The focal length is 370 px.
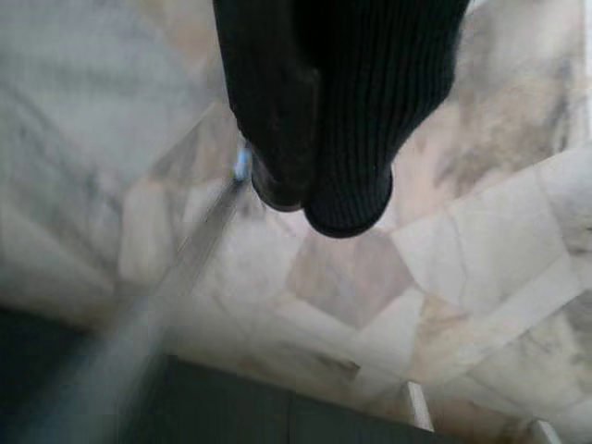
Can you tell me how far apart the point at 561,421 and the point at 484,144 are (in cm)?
78.2

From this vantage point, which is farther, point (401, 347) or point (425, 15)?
point (401, 347)

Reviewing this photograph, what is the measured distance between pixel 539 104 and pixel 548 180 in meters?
0.135

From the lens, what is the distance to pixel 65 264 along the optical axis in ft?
2.493

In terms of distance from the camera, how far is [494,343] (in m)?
0.807

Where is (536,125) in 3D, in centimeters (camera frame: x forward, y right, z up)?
(57.6, 37.9, 16.1)

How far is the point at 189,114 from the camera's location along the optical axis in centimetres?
57.9

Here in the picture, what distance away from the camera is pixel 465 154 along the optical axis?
0.604 meters

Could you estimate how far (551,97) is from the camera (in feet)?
1.824

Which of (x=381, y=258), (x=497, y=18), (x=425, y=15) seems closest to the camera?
(x=425, y=15)

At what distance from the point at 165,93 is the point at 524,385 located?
0.979m

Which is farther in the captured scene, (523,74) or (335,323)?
(335,323)

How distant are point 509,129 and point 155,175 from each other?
1.907 feet

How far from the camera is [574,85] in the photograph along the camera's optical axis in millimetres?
548

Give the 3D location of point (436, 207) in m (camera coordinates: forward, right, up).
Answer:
(0.654, 0.249, 0.036)

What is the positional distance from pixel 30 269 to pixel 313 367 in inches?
25.31

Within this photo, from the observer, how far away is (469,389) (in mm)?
865

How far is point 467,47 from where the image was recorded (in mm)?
526

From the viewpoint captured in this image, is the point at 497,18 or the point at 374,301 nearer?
the point at 497,18

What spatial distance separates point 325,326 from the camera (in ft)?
2.594

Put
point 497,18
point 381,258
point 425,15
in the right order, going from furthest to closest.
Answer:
point 381,258
point 497,18
point 425,15

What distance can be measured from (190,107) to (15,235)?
0.480 m

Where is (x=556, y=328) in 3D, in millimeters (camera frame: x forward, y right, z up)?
(794, 564, -218)
